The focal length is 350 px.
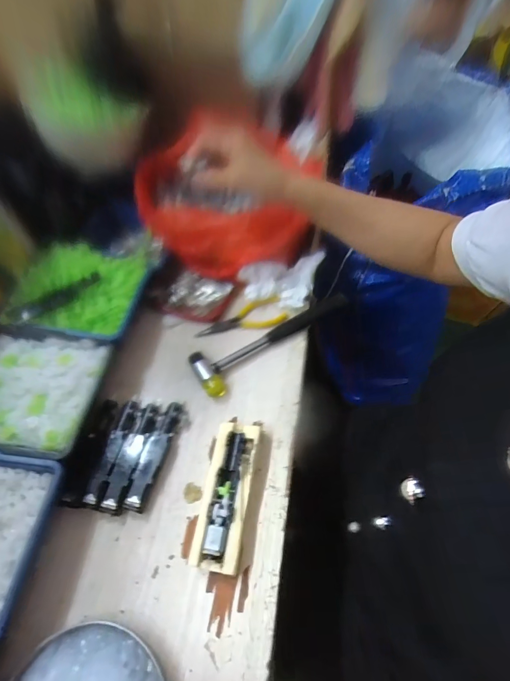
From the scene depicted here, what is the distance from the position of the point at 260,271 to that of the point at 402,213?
202mm

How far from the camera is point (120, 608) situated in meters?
0.322

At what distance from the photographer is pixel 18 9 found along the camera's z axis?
1.693ft

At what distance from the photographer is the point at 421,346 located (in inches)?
29.97

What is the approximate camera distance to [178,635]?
1.012ft

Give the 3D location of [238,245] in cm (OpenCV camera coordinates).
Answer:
(-2.3, -13.2, 48.7)

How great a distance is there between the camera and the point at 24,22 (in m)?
0.535

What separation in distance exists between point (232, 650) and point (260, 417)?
0.214 meters

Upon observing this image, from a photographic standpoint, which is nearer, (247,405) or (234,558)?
(234,558)

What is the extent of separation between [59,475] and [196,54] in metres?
0.624

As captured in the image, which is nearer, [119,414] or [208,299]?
[119,414]

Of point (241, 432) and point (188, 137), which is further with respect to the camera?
point (188, 137)

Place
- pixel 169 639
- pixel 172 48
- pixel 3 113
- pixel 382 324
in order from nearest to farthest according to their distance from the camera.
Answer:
pixel 169 639 < pixel 3 113 < pixel 172 48 < pixel 382 324

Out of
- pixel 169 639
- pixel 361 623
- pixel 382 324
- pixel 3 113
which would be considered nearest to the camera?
pixel 169 639

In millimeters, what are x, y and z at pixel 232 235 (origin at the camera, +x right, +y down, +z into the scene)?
(-31, -145, 480)

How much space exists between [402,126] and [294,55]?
333 millimetres

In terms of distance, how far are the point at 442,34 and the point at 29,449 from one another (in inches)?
45.12

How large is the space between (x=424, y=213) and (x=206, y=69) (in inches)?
18.73

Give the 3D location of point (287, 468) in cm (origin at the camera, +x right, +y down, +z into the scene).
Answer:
(3.5, 14.0, 38.1)

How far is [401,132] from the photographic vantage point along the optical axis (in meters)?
0.703

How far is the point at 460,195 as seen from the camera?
1.569 ft

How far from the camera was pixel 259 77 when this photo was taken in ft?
1.634

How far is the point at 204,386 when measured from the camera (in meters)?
0.430
